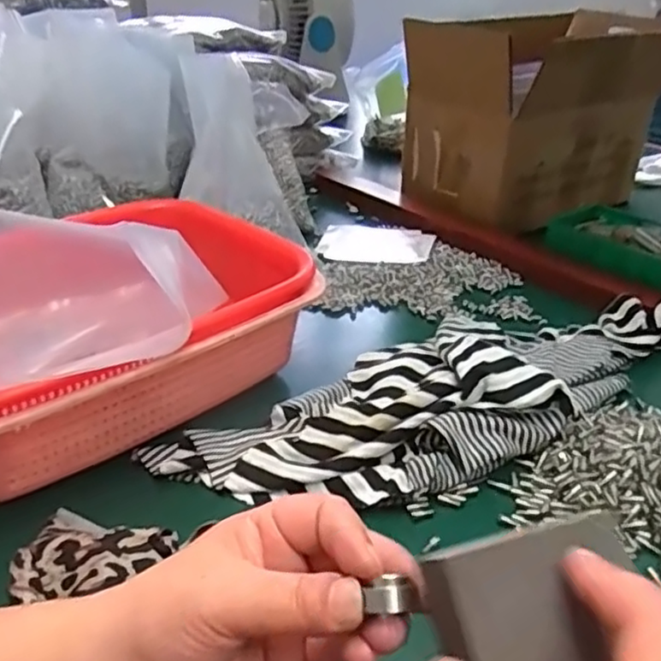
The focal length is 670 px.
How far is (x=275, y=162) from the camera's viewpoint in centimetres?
77.9

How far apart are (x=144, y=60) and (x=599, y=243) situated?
0.58 m

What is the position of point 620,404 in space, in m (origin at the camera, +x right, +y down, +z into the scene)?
(0.213, 0.054, 0.492)

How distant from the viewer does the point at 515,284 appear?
0.68 metres

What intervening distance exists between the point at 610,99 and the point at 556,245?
20.3 cm

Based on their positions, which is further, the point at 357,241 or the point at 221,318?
the point at 357,241

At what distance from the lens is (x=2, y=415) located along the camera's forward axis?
350mm

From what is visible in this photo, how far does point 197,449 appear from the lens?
424 millimetres

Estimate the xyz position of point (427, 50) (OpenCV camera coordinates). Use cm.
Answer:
(11.0, -31.9, 76.8)

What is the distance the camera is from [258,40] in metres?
0.93

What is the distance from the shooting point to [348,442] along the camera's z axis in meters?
0.42

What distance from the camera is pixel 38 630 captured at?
24.5 centimetres

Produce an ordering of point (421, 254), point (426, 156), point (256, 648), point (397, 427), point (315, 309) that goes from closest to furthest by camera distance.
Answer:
point (256, 648), point (397, 427), point (315, 309), point (421, 254), point (426, 156)

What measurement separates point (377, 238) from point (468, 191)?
0.12 meters

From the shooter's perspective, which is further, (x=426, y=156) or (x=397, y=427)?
(x=426, y=156)

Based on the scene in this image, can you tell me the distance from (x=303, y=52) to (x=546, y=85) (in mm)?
615

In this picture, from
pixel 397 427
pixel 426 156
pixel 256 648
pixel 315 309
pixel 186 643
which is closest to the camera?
pixel 186 643

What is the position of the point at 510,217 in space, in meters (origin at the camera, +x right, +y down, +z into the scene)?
(0.201, -0.126, 0.751)

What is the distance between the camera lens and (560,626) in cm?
21.3

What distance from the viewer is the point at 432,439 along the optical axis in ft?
1.41

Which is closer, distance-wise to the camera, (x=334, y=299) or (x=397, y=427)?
(x=397, y=427)

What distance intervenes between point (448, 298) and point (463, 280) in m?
0.04

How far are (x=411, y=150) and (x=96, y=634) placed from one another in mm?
720
